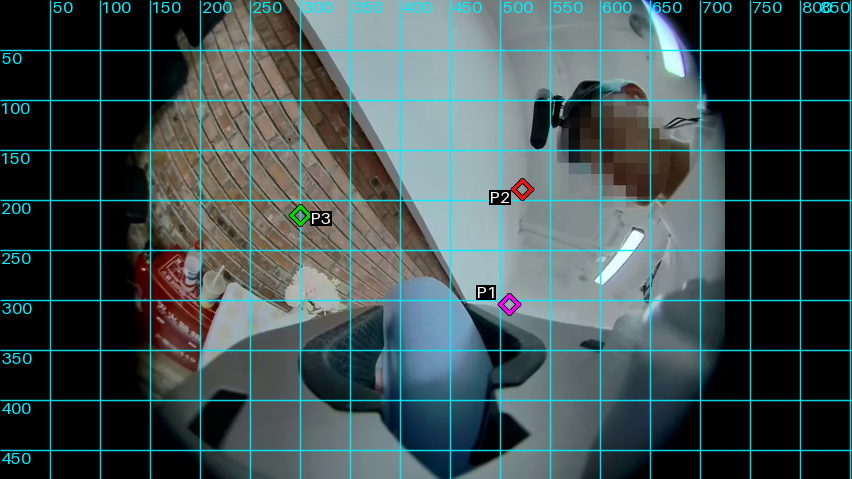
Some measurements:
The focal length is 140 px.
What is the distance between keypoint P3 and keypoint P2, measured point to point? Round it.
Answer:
2.2 m
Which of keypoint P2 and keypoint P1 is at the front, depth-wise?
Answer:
keypoint P2
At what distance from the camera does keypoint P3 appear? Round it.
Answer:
0.5 m
